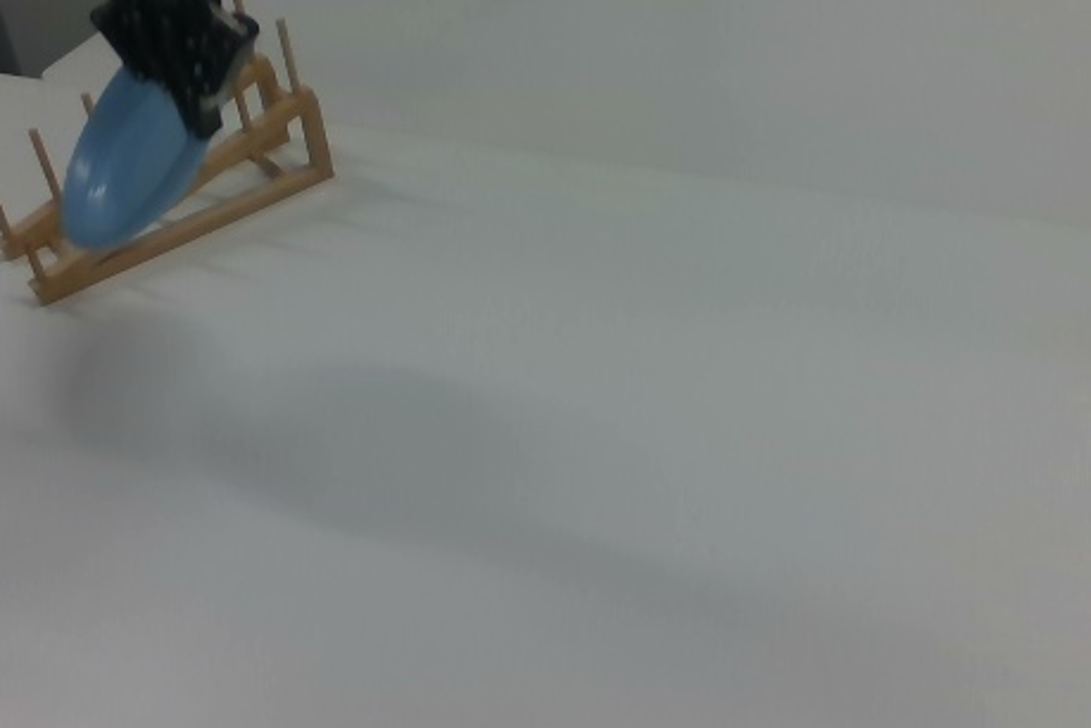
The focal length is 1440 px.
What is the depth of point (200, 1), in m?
0.935
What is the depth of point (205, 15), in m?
0.939
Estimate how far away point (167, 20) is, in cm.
94.4
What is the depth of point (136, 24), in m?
0.963
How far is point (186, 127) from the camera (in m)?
1.015
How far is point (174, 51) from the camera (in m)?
0.963
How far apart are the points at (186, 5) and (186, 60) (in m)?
0.043
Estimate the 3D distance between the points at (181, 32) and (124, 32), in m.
0.061
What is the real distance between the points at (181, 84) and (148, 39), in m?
0.044
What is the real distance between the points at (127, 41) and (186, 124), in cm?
7.0
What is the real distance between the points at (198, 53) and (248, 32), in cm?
4.9
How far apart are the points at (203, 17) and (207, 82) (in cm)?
5.0
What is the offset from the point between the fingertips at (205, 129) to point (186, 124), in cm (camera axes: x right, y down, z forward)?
-1.1, -0.3, -1.1
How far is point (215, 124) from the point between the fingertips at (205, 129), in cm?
1.9
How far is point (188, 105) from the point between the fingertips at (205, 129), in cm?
3.0
